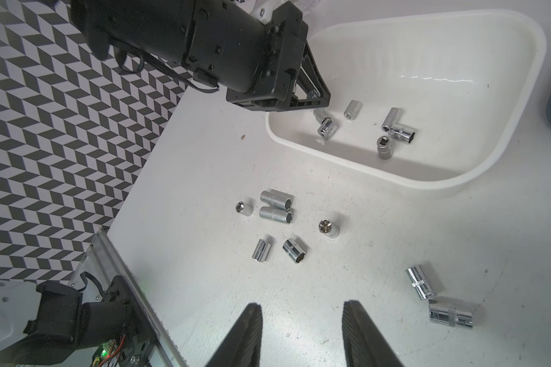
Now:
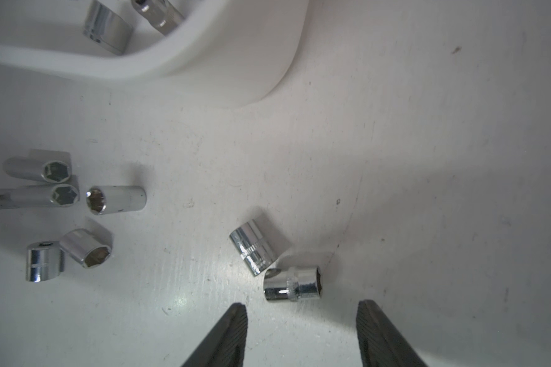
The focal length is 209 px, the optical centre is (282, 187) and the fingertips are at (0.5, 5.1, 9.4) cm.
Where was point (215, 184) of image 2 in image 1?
[391, 237]
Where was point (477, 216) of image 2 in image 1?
out of view
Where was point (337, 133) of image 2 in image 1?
[489, 229]
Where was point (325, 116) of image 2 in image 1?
[481, 218]
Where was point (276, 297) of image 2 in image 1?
[438, 320]
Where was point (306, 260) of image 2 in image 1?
[457, 303]
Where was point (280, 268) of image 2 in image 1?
[438, 302]
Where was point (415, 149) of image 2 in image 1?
[550, 253]
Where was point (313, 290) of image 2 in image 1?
[468, 324]
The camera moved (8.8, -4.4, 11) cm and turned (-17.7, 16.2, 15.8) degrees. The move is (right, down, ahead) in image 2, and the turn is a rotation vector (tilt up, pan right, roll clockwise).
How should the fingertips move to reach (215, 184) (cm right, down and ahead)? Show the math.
Same point in image 1: (391, 237)
Lens distortion: small
Corrected for the turn = (391, 237) rotated by (17.7, -16.2, -15.8) degrees = (324, 150)
Shift in x = 324 - 215 = 109 px
Pixels from centre = 324 - 282 = 42 px
Depth = (focal length * move right - pixels from centre * move ahead) / shift = (209 * 8.8 - 42 * 11) / 109 = (1839.2 - 462) / 109 = 1377.2 / 109 = 12.6 cm
Right of the camera = (x - centre x) * depth / focal length = (215 - 282) * 12.6 / 209 = -4.0 cm
Down from the camera = (y - centre y) * depth / focal length = (184 - 187) * 12.6 / 209 = -0.2 cm
Offset = (right, down, depth) - fingertips = (-4.0, -0.2, 12.6) - (0.5, 5.1, 9.4) = (-4.5, -5.3, 3.2) cm
Between the fingers? no
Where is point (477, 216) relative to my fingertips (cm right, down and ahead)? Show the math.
Same point in image 1: out of view, so can't triangulate
Depth by eye: about 9.5 cm
Right of the camera = (x - centre x) * depth / focal length = (477 - 282) * 9.5 / 209 = 8.9 cm
Down from the camera = (y - centre y) * depth / focal length = (216 - 187) * 9.5 / 209 = 1.3 cm
Offset = (right, down, depth) - fingertips = (8.9, 1.3, 9.5) - (0.5, 5.1, 9.4) = (8.4, -3.8, 0.1) cm
Between the fingers? no
